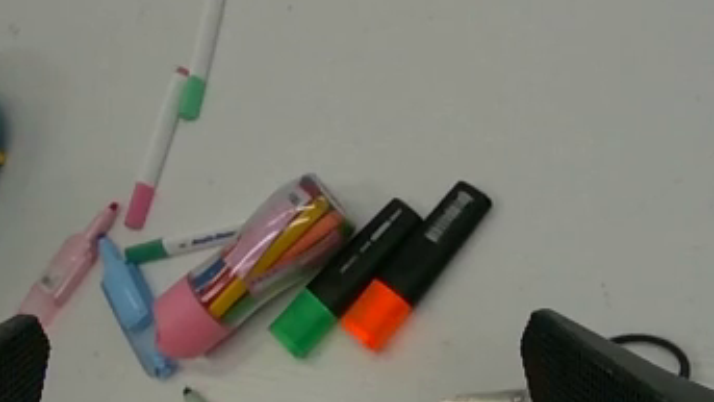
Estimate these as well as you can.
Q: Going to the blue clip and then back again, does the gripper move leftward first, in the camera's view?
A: yes
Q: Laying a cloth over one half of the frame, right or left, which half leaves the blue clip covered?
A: left
